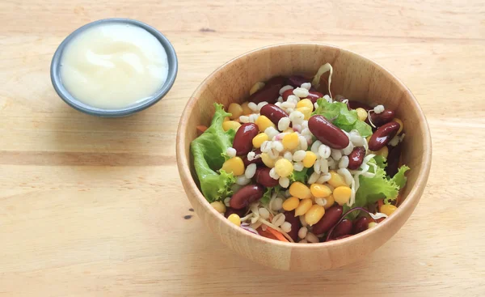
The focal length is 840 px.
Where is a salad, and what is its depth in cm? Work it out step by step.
Location: (301, 162)
Endpoints: (191, 152), (407, 168)
Size in the image = √((407 − 191)² + (168 − 152)²) = 217 px
Actual size ≈ 10.1 cm
Distance = focal length × actual size / size in the image = 840 × 10.1 / 217 = 39.1 cm
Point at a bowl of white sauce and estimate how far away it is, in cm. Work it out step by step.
Location: (114, 67)
Endpoints: (51, 75), (175, 61)
Size in the image = √((175 − 51)² + (75 − 61)²) = 125 px
Actual size ≈ 7.1 cm
Distance = focal length × actual size / size in the image = 840 × 7.1 / 125 = 47.7 cm
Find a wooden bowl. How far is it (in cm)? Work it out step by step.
Location: (346, 85)
Endpoints: (181, 119), (428, 172)
Size in the image = √((428 − 181)² + (172 − 119)²) = 253 px
Actual size ≈ 12.1 cm
Distance = focal length × actual size / size in the image = 840 × 12.1 / 253 = 40.2 cm
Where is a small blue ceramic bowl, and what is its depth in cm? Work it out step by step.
Location: (130, 108)
Endpoints: (52, 82), (177, 62)
Size in the image = √((177 − 52)² + (82 − 62)²) = 127 px
Actual size ≈ 6.8 cm
Distance = focal length × actual size / size in the image = 840 × 6.8 / 127 = 45.0 cm
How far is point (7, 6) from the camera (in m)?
0.520
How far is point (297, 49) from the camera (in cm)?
42.0
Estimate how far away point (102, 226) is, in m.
0.422
